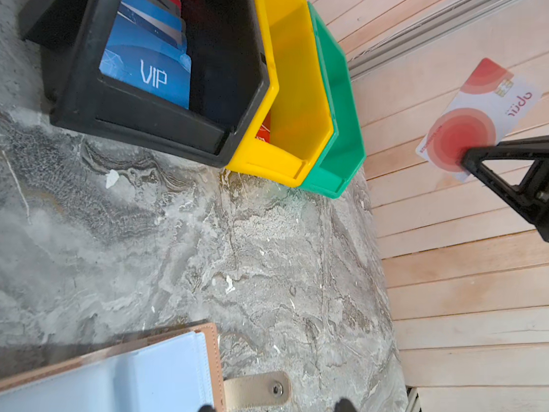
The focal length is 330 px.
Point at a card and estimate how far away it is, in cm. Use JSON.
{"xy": [497, 97], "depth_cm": 27.1}
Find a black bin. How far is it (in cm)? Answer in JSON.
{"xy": [68, 14], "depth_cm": 15.3}
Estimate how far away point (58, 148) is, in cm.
17.6
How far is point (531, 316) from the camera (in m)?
0.647
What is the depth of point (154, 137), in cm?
19.1
